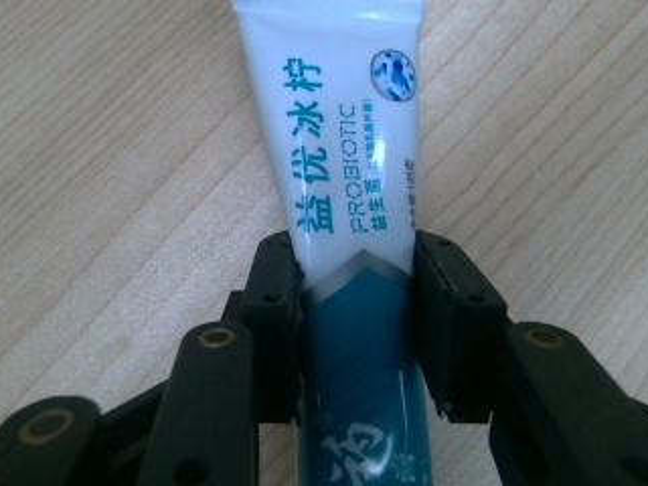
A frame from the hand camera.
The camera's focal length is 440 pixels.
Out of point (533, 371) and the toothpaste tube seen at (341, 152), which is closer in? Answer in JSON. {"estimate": "point (533, 371)"}
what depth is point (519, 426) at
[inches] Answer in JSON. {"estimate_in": 2.5}
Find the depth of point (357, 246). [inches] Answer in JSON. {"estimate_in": 3.2}
